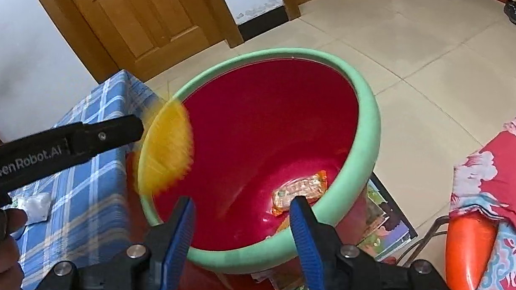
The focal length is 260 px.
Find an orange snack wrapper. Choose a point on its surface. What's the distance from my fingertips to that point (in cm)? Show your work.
Where the fingertips would meet: pixel (243, 208), depth ≈ 12.9 cm
Orange snack wrapper: pixel (311, 187), depth ≈ 41.3 cm
Forward = object depth - fingertip depth = 41.3 - 12.9 = 28.4 cm
Right of the fingertips ≈ 11.6 cm
Down from the fingertips ≈ 4.7 cm
Straight-line distance = √(forward² + right² + down²) = √(28.4² + 11.6² + 4.7²) = 31.0 cm
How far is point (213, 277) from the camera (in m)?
0.31
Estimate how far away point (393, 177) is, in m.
0.67
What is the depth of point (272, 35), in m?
1.57
